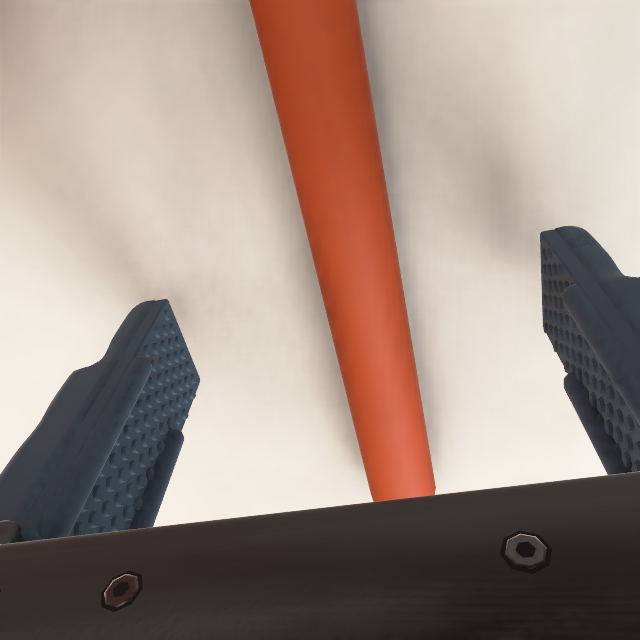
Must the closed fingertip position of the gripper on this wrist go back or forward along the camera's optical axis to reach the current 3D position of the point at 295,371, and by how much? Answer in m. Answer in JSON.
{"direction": "forward", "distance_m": 0.033}

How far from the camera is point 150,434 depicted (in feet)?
0.431

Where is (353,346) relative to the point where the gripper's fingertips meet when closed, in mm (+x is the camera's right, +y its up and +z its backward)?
(0, -9, -2)

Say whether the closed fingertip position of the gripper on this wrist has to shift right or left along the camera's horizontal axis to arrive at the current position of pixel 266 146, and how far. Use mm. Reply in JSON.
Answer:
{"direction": "left", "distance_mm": 23}

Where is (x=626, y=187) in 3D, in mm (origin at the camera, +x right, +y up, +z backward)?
(80, 34, -150)

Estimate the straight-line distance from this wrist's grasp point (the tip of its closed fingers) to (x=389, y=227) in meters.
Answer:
0.024

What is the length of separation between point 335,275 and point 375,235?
0.56 inches

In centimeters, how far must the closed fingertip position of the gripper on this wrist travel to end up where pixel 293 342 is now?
3.4

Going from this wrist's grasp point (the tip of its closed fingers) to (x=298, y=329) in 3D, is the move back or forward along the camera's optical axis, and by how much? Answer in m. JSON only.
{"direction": "forward", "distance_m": 0.025}

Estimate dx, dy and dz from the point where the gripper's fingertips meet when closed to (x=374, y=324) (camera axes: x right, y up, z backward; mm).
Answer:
(5, -3, 3)

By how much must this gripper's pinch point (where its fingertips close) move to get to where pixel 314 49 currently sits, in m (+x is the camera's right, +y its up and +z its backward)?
(-0.010, 0.053, 0.036)

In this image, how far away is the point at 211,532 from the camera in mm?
68

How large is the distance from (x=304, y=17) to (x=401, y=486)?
133 mm

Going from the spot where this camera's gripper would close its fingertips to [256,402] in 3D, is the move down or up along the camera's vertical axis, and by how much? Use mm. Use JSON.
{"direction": "down", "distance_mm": 30}

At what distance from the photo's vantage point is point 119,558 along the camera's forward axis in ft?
0.222

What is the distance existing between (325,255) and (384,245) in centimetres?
1.5

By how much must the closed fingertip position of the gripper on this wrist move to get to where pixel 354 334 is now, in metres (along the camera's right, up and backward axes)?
(0.000, -0.006, 0.000)

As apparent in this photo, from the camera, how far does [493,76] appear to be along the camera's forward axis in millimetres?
138

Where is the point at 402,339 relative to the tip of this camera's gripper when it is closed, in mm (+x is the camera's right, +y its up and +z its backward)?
(13, -7, -4)

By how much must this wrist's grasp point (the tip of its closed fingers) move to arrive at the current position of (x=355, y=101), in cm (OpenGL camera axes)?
(-0.2, 4.5, 2.8)
